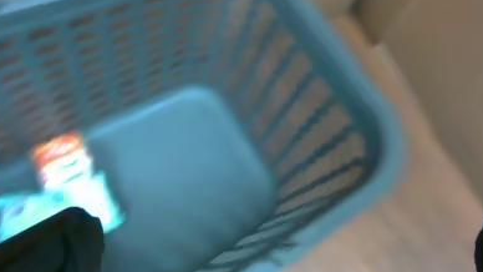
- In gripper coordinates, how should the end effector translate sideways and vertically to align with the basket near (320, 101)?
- Right: 3.9cm / down: 13.0cm.
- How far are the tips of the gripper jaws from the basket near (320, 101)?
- 34.0cm.
